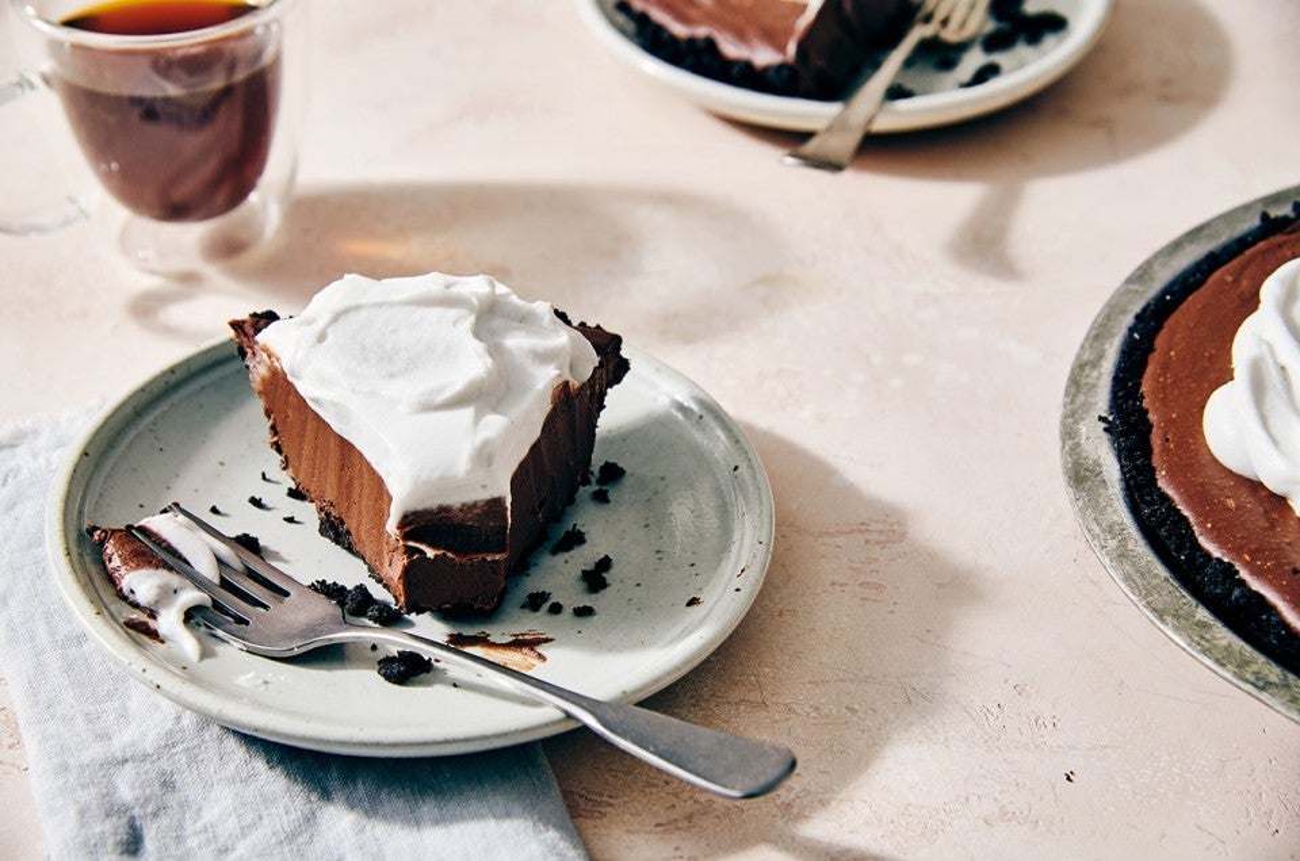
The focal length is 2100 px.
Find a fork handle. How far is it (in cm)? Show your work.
Position in the image: (637, 729)
Opposite edges: (356, 627), (779, 781)
Size in pixels = √((779 - 356)² + (781 - 627)²) = 450 px
Actual size ≈ 11.3 cm
Distance = focal length × actual size / size in pixels = 2100 × 11.3 / 450 = 52.7 cm
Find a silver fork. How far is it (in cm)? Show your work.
Position in the image: (320, 622)
Opposite edges: (136, 535), (780, 779)
Size in pixels = √((780 - 136)² + (779 - 535)²) = 689 px
Actual size ≈ 18.0 cm
Distance = focal length × actual size / size in pixels = 2100 × 18.0 / 689 = 54.9 cm
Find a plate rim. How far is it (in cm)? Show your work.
Position in the image: (343, 739)
Opposite edges: (56, 577), (765, 571)
Size in pixels = √((765 - 56)² + (577 - 571)²) = 709 px
Actual size ≈ 19.6 cm
Distance = focal length × actual size / size in pixels = 2100 × 19.6 / 709 = 58.1 cm
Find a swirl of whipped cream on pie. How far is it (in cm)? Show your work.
Position in the image: (431, 378)
Opposite edges: (257, 337), (582, 381)
Size in pixels = √((582 - 257)² + (381 - 337)²) = 328 px
Actual size ≈ 9.3 cm
Distance = focal length × actual size / size in pixels = 2100 × 9.3 / 328 = 59.5 cm
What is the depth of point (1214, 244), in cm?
70.8
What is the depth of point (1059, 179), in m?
0.83
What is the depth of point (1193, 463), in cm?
61.0
